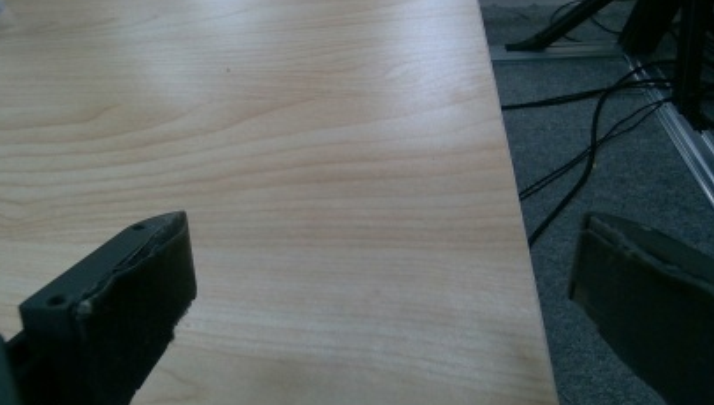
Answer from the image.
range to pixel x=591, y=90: 117.9 cm
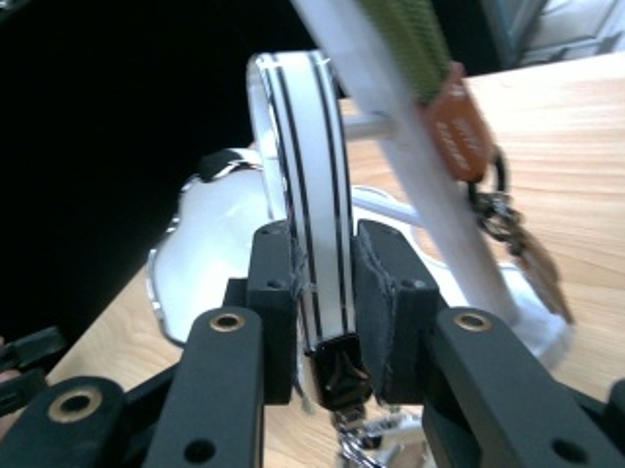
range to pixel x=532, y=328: 19.4 cm
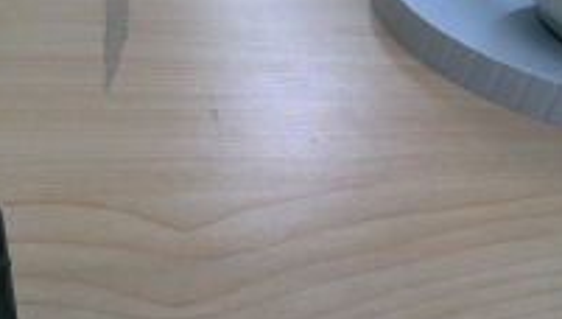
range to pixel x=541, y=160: 20.5 cm
